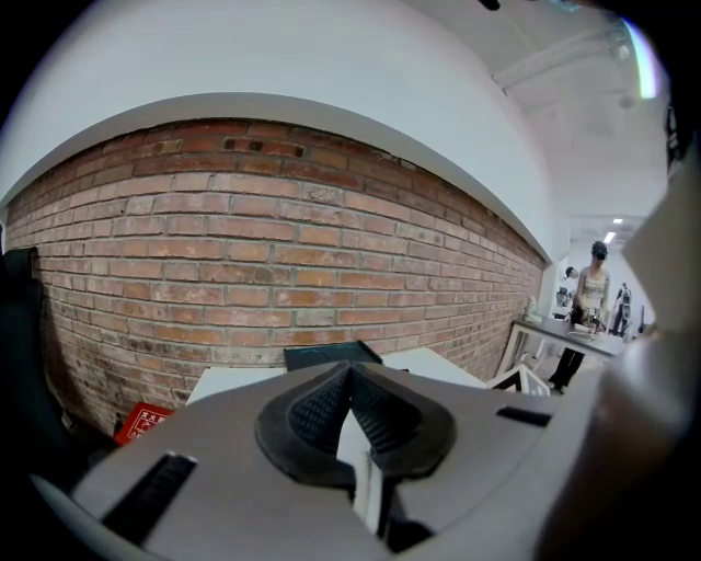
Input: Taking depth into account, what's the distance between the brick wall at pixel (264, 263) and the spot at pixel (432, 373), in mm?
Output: 619 mm
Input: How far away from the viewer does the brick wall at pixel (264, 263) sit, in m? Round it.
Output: 0.40 m
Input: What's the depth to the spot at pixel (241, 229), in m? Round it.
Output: 0.37 m
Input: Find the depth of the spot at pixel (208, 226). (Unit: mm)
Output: 335 mm
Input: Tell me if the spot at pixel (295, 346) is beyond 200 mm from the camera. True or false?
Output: true
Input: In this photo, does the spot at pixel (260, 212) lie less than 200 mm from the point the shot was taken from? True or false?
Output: false
